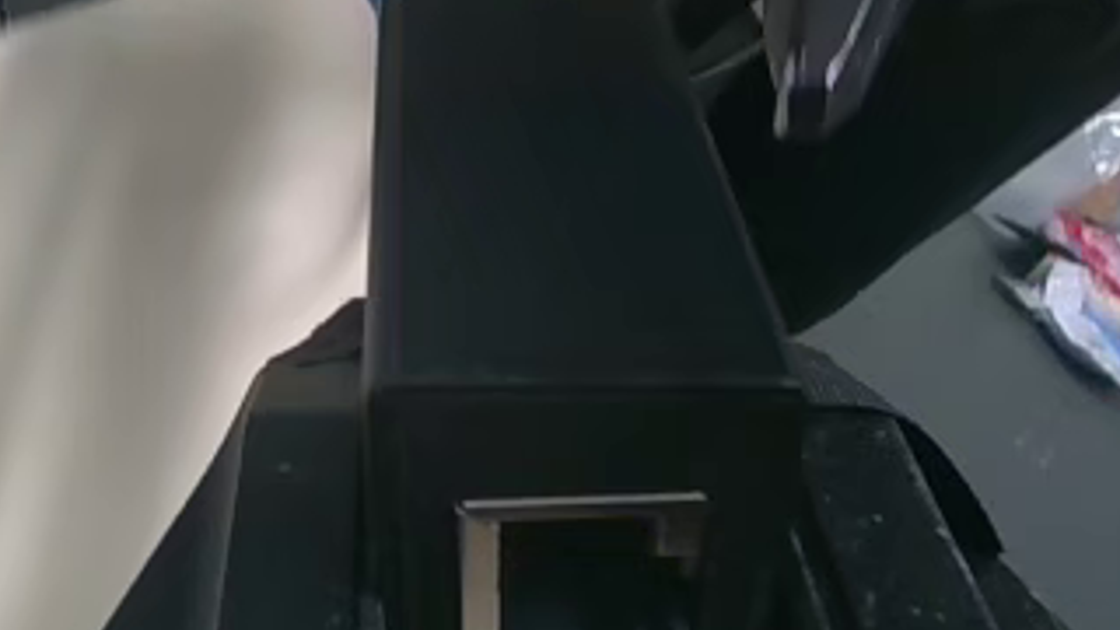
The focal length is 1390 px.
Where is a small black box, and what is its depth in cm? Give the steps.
Location: (586, 407)
Edge pixels: (369, 517), (792, 517)
Size in the image = 792 - 369 = 423 px
Real size ≈ 2.1 cm
Distance = focal length × real size / size in the image = 1390 × 2.1 / 423 = 6.9 cm
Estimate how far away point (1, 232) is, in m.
0.258
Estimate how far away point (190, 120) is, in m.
0.311
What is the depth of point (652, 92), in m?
0.089
